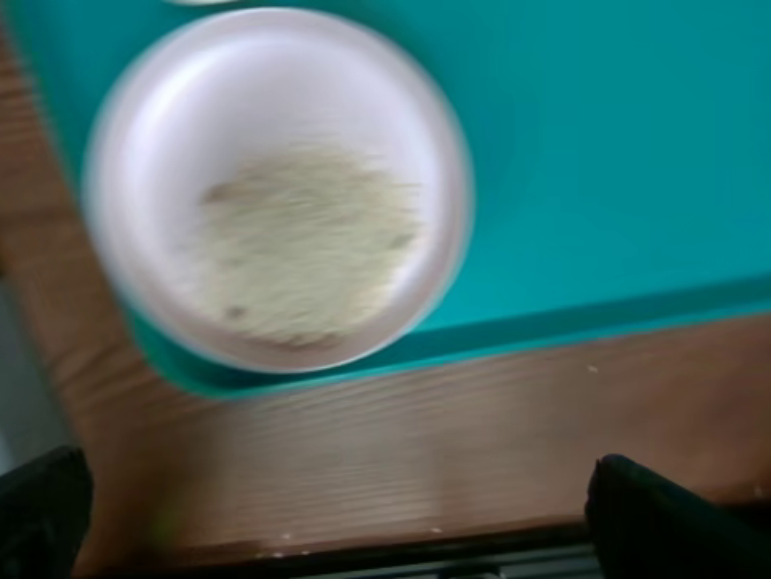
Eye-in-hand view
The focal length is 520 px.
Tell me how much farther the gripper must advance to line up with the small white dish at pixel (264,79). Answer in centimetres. 19.0
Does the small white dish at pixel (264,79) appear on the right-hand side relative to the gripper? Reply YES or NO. NO
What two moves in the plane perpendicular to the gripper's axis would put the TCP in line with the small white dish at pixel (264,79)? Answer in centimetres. left 3.6, then up 5.4
